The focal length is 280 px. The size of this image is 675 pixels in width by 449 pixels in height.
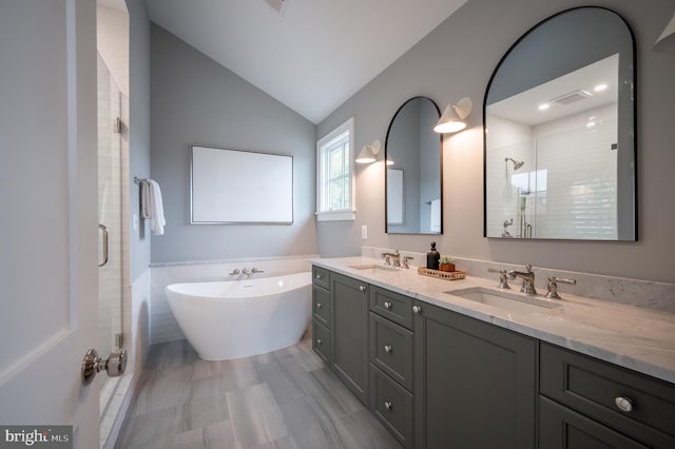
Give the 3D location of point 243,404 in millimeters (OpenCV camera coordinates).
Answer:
(-642, 1223, 1904)

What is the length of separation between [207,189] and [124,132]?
1.22 metres

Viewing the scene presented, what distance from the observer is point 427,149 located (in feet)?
6.85

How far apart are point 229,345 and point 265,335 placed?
1.04ft

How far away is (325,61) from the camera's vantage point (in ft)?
8.72

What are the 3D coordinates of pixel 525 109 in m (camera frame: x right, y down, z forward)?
(0.98, -0.60, 1.46)

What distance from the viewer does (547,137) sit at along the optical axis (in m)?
1.37

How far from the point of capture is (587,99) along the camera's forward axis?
4.00 feet

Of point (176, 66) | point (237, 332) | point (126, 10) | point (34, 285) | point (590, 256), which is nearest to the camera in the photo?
point (34, 285)

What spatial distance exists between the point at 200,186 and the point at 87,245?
9.06ft

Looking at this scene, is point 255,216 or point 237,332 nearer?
point 237,332

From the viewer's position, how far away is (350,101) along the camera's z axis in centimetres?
304

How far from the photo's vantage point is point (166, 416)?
178 cm

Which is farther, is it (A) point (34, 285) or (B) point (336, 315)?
(B) point (336, 315)

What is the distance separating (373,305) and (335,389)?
0.85 meters

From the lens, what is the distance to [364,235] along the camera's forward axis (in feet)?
9.28

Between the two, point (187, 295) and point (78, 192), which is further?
point (187, 295)

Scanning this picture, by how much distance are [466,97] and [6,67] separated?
1984 millimetres

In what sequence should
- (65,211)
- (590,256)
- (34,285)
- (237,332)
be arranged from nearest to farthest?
(34,285) < (65,211) < (590,256) < (237,332)

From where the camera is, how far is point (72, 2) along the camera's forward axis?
0.55 m

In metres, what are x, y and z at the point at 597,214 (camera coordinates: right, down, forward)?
(1.12, -0.04, 1.21)

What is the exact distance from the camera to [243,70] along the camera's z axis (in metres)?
3.26

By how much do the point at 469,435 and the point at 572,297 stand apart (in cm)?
74
